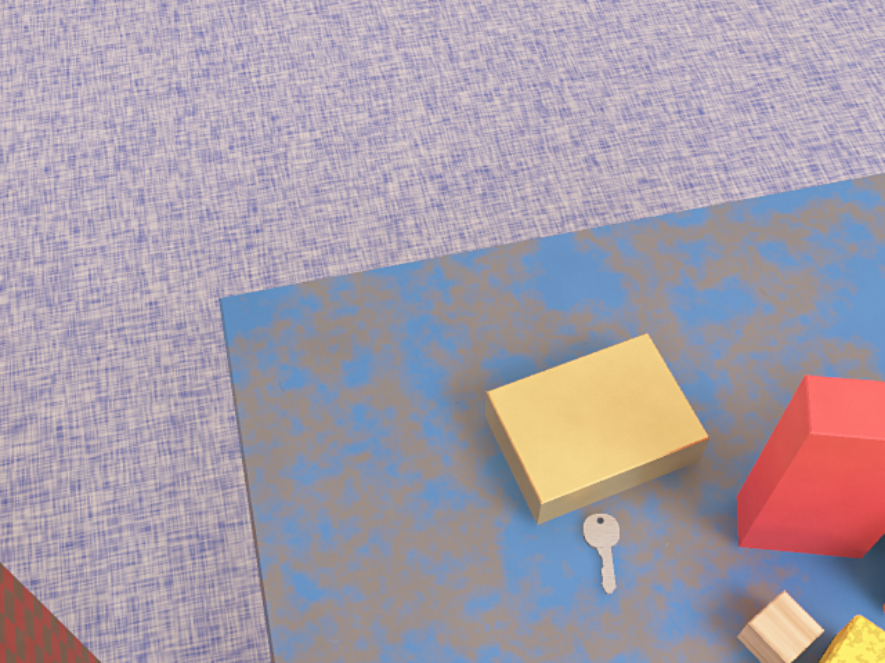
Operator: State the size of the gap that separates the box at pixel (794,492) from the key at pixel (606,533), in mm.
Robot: ~63 mm
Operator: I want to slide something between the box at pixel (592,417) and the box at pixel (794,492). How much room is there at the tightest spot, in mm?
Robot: ~28 mm
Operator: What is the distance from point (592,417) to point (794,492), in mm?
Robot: ~116 mm
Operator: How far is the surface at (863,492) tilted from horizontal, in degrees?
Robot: ~90 deg
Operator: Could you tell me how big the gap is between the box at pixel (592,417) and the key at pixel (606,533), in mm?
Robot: ~7 mm
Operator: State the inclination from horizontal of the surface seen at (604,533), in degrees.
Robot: ~0 deg
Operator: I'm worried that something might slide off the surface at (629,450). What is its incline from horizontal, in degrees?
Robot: ~0 deg
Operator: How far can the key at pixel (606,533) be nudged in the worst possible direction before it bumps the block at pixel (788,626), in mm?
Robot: ~65 mm
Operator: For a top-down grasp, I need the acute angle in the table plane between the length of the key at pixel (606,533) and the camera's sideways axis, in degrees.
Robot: ~87 deg
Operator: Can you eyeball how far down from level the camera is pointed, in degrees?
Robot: ~59 deg
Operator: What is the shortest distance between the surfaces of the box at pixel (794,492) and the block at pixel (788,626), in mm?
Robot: ~30 mm
